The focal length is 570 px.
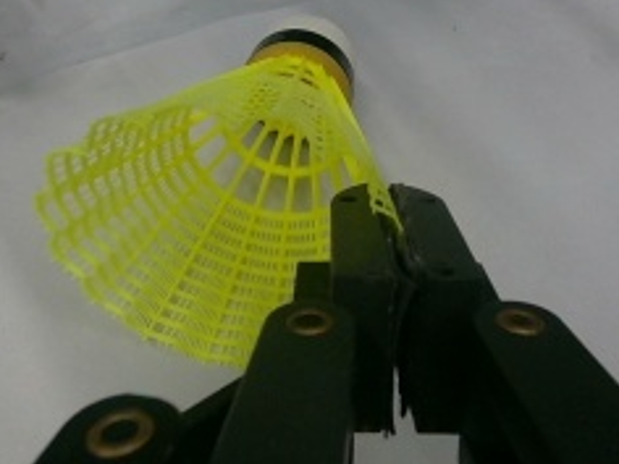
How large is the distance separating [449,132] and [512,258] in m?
0.04

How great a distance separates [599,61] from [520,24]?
0.086ft

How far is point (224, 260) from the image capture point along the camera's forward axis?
0.373 ft

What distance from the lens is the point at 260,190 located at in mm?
123

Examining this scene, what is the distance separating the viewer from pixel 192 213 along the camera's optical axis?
0.390ft

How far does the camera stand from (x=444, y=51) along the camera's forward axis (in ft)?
0.54

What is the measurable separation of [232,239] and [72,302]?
0.04 meters

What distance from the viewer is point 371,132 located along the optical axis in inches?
5.89

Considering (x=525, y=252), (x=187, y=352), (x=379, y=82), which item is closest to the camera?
(x=187, y=352)

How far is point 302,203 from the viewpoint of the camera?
121 millimetres

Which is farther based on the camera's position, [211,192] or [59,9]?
[59,9]

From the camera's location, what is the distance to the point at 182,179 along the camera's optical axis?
0.391ft

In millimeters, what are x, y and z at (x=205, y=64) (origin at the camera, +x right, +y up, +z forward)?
(-29, 47, 157)

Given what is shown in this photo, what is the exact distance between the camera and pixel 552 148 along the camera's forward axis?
15.0 cm

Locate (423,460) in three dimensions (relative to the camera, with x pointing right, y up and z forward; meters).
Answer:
(0.022, -0.044, 0.112)

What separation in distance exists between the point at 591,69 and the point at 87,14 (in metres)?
0.15

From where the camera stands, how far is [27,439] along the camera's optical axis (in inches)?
4.42

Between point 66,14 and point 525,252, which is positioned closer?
point 525,252

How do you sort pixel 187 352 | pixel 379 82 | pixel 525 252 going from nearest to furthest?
pixel 187 352 < pixel 525 252 < pixel 379 82

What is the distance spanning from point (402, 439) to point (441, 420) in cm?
4.0

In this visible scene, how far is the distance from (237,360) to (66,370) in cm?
3.7

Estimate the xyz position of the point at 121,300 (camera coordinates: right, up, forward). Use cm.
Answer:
(-3.6, -1.3, 11.3)

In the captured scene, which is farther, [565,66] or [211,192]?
[565,66]
